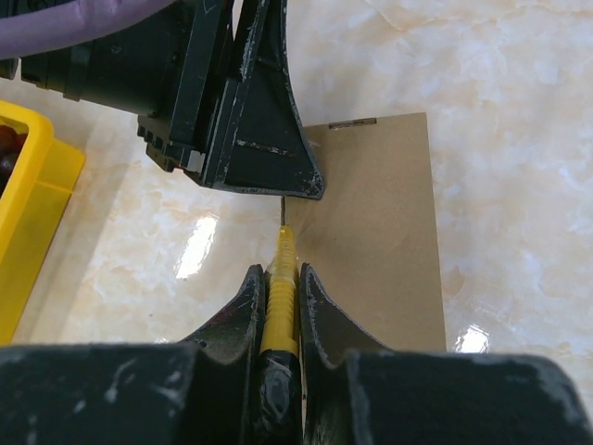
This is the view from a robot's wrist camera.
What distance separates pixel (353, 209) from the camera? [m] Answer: 0.223 meters
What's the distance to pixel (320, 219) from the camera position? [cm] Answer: 22.8 centimeters
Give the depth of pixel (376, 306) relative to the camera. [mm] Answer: 212 millimeters
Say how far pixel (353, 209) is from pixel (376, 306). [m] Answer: 0.060 meters
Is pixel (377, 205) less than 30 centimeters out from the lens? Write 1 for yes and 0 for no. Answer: 1
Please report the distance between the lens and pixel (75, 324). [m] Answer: 0.307 meters
